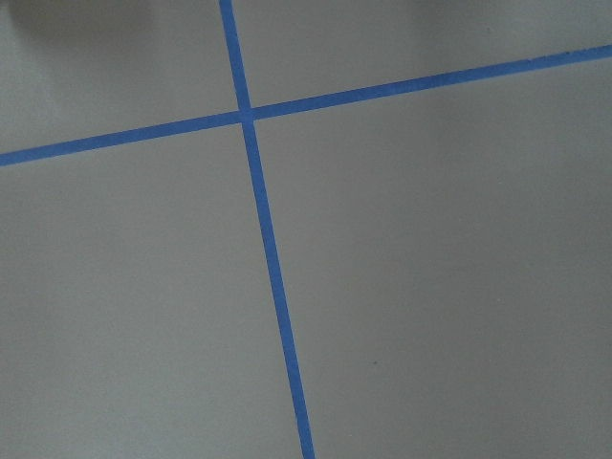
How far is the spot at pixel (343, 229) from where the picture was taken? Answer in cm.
about 36.8cm
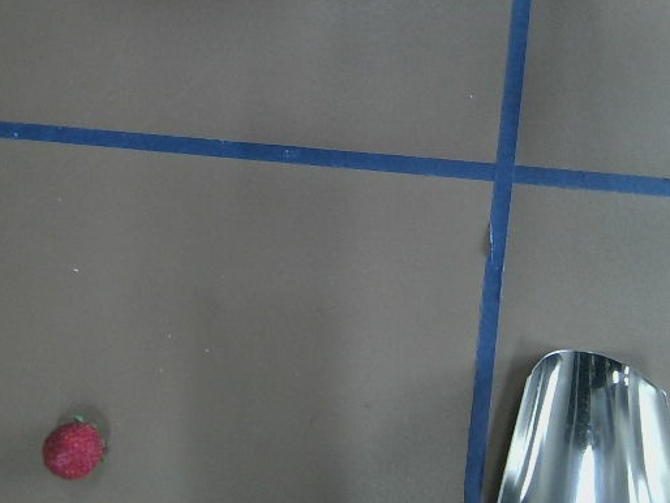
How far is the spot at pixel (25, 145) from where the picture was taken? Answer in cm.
about 35.4cm
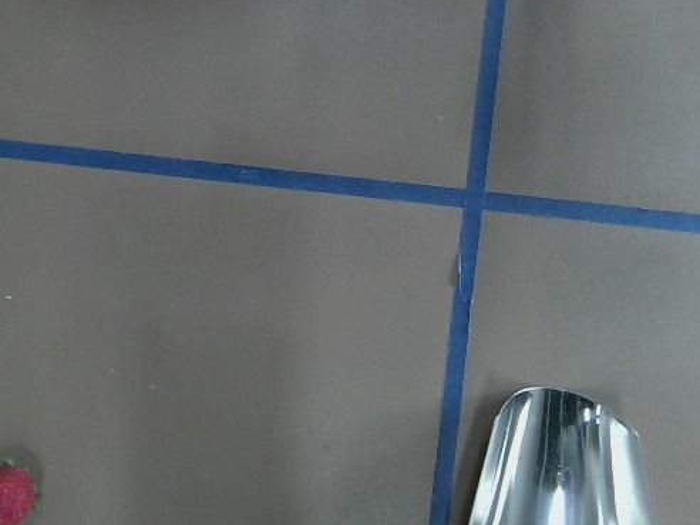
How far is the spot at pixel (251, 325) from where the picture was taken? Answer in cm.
about 34.8cm
